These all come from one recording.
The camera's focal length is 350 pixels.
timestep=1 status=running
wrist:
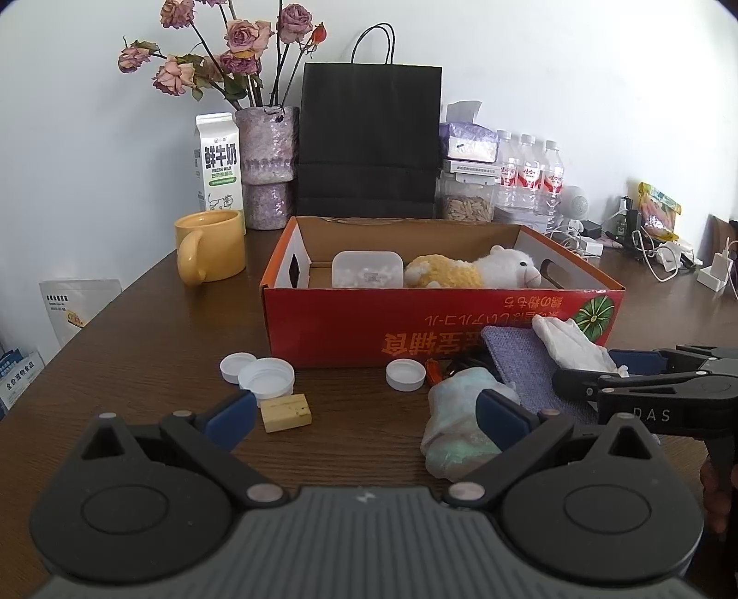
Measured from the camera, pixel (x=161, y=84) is 383mm away.
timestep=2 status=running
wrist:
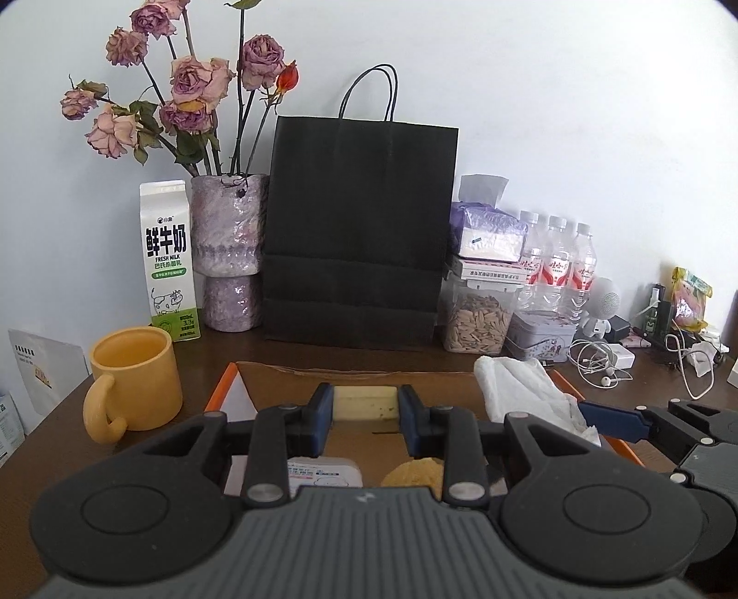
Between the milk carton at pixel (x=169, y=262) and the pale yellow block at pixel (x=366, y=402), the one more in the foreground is the pale yellow block.
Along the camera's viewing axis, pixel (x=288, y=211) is 450mm out.
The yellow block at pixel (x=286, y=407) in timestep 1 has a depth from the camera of 211mm.
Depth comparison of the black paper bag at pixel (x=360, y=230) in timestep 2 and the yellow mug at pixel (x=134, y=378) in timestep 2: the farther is the black paper bag.
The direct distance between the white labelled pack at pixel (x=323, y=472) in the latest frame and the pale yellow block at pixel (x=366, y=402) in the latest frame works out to 106mm.
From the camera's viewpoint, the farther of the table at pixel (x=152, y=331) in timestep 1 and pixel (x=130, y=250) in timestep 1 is pixel (x=130, y=250) in timestep 1.
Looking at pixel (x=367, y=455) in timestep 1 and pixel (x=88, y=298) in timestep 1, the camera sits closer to pixel (x=367, y=455) in timestep 1.
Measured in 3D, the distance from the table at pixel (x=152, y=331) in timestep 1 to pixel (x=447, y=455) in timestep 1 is 299mm.
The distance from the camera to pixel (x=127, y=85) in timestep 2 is 449mm.
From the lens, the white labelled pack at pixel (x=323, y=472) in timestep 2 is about 205mm away.
